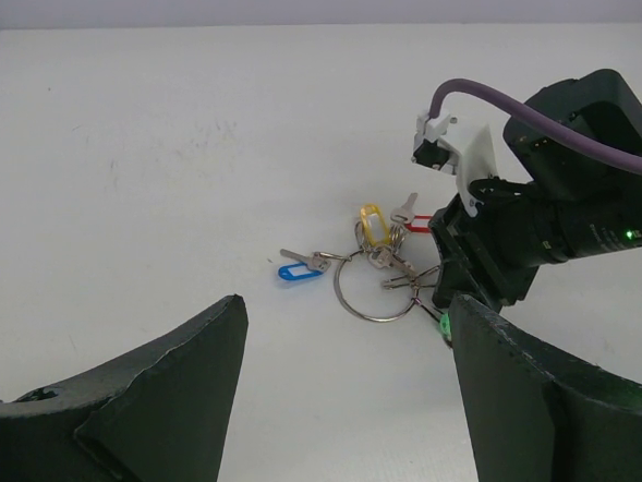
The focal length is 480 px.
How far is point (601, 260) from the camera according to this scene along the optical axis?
50.9 centimetres

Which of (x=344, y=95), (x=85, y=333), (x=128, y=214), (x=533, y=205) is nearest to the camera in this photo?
(x=533, y=205)

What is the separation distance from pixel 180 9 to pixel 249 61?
13.3cm

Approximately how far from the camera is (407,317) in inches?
17.67

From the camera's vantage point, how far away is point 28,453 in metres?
0.052

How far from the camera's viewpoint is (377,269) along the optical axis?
480 millimetres

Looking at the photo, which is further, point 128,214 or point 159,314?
point 128,214

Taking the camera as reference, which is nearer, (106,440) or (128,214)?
(106,440)

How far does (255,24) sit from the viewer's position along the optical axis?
28.90 inches

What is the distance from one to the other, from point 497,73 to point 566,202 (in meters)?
0.485

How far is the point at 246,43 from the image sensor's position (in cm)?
70.1

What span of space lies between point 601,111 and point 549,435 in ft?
0.794

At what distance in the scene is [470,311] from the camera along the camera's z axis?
0.124m

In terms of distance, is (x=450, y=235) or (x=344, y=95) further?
(x=344, y=95)

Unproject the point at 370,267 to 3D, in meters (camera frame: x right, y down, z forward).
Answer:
(0.051, 0.027, 0.480)

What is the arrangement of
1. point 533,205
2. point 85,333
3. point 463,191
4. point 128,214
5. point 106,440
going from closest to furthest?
point 106,440, point 533,205, point 463,191, point 85,333, point 128,214

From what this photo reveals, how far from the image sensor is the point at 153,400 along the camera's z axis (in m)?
0.082

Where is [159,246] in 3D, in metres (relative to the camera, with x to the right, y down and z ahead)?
(-0.158, 0.006, 0.479)

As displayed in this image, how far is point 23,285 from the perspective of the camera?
0.446 m

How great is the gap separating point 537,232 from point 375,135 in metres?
0.319

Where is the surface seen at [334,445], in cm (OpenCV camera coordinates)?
(1.1, 16.4, 37.6)

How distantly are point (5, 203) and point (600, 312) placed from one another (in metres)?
0.619

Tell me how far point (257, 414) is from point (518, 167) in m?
0.433
